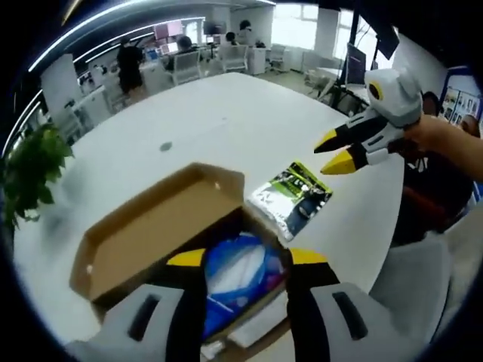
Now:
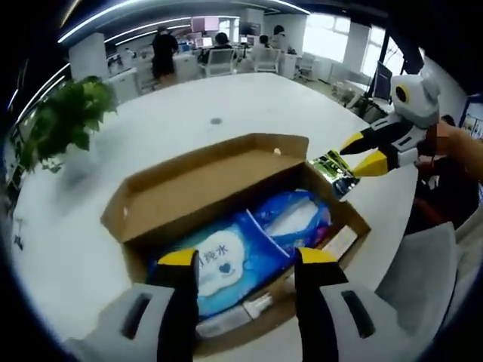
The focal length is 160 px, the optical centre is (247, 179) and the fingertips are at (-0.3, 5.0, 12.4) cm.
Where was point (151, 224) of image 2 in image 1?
[114, 281]
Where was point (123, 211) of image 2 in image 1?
[87, 269]
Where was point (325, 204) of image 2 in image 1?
[274, 250]
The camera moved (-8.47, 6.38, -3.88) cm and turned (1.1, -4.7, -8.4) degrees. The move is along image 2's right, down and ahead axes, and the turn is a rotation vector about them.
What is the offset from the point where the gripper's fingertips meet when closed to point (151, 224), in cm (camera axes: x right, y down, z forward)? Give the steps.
In image 1: (114, 281)
Lens distortion: too large to triangulate
Estimated depth ≈ 16.2 cm
Right of the camera ≈ -11.6 cm
Down from the camera ≈ 5.4 cm
Offset = (right, down, depth) - fingertips = (-11.6, 5.4, 16.2) - (-0.3, 5.0, 12.4) = (-11.3, 0.4, 3.8) cm
Would the fingertips close on that exact spot? no
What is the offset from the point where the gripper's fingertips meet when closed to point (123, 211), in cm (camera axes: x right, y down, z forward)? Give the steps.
In image 1: (87, 269)
Lens distortion: too large to triangulate
Estimated depth ≈ 18.6 cm
Right of the camera ≈ -19.0 cm
Down from the camera ≈ 4.9 cm
Offset = (right, down, depth) - fingertips = (-19.0, 4.9, 18.6) - (-0.3, 5.0, 12.4) = (-18.7, -0.1, 6.2) cm
Would the fingertips close on that exact spot? no
